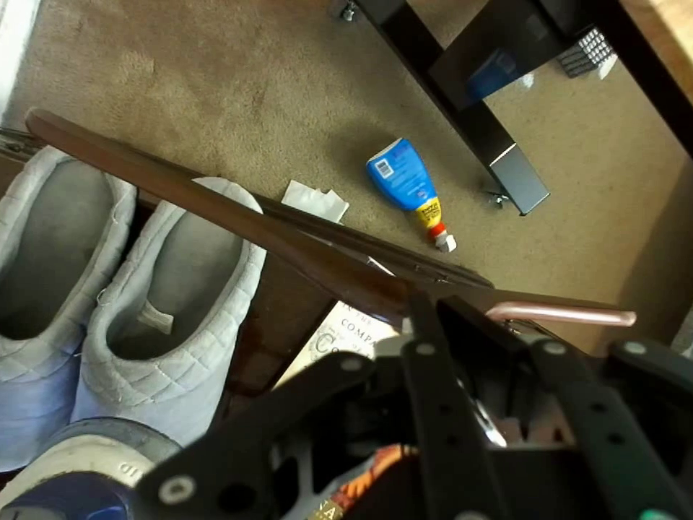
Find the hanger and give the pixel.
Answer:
[321, 264]

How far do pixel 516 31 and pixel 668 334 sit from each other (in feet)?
3.25

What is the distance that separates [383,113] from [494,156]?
0.27 meters

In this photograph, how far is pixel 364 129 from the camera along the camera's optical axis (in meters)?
1.18

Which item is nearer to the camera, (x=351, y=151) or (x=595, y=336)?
(x=351, y=151)

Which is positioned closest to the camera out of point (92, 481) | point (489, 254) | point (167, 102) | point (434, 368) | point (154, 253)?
point (434, 368)

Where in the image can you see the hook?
(559,313)

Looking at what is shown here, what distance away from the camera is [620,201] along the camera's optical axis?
1252 millimetres

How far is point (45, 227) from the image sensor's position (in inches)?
15.22

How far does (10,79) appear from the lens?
1119mm

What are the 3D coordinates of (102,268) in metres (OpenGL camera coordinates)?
(-0.172, -0.006, -0.374)

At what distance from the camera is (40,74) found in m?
1.13

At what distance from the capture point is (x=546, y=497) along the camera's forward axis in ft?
0.28

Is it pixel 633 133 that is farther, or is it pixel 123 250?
pixel 633 133

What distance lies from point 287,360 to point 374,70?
0.89m

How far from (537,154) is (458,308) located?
3.856 ft

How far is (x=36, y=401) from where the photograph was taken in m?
0.37

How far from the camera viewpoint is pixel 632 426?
0.292 feet

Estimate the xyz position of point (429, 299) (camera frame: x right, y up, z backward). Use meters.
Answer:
(0.026, -0.012, -0.166)
